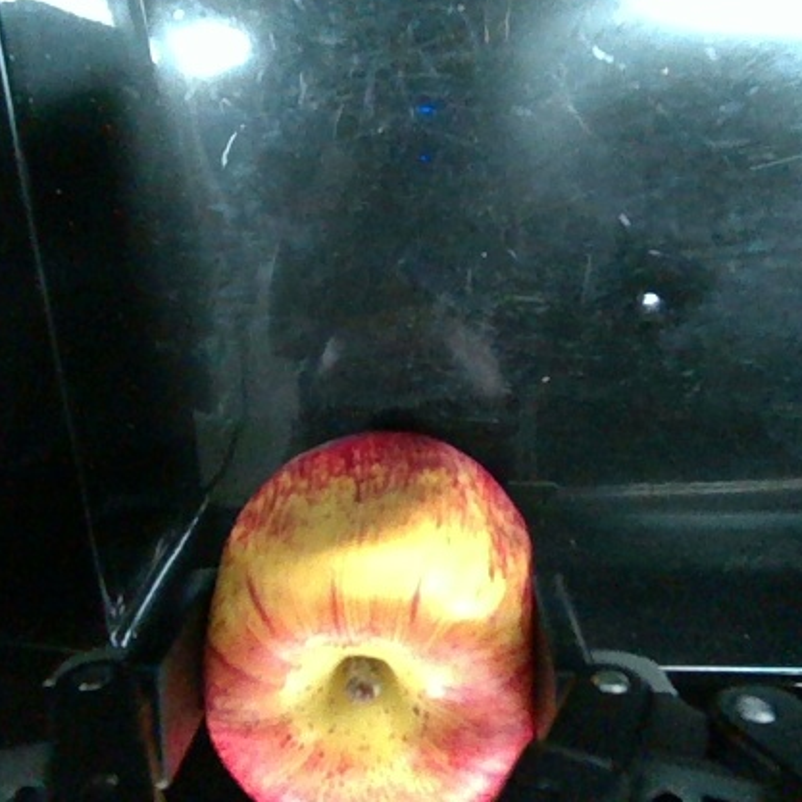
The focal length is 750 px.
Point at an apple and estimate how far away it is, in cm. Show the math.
Position in the image: (370, 643)
Opposite edges: (210, 617), (535, 617)
Size in pixels = 535 - 210 = 325 px
Real size ≈ 6.0 cm
Distance = focal length × real size / size in pixels = 750 × 6.0 / 325 = 13.8 cm
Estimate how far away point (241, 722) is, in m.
0.133
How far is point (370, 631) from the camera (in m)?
0.129
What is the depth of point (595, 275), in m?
0.175
